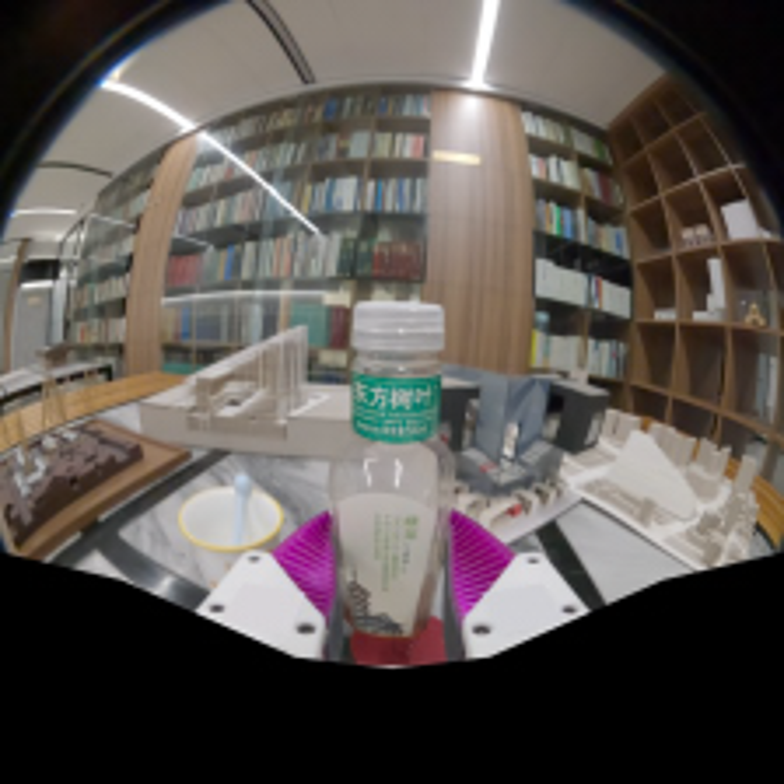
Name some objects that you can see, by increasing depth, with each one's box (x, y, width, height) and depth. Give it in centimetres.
white bowl: [178, 486, 106, 102], 22.6 cm
light blue spoon: [234, 472, 18, 74], 26.2 cm
black box: [542, 382, 67, 73], 38.3 cm
white architectural model: [452, 476, 129, 66], 39.2 cm
beige architectural model: [186, 326, 122, 108], 54.7 cm
white architectural model: [140, 326, 217, 132], 58.0 cm
wooden bookshelf: [522, 105, 112, 301], 162.4 cm
wooden bookshelf: [161, 84, 269, 298], 199.2 cm

